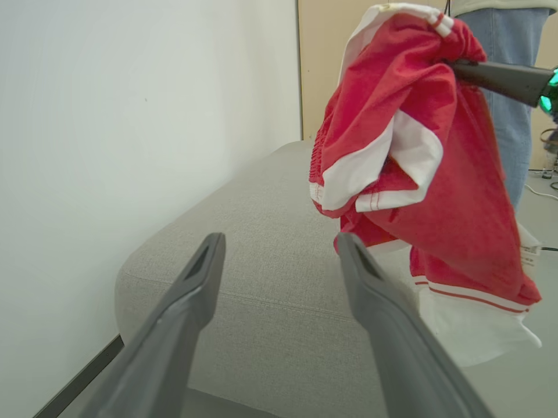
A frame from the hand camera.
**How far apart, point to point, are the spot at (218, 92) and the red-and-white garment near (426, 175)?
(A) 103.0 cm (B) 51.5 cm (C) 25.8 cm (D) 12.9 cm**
A

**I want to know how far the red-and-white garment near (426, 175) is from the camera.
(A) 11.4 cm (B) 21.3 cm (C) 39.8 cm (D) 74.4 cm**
B

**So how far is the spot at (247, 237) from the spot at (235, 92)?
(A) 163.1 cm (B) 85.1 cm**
B

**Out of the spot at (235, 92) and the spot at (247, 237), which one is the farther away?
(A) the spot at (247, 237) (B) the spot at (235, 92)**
B

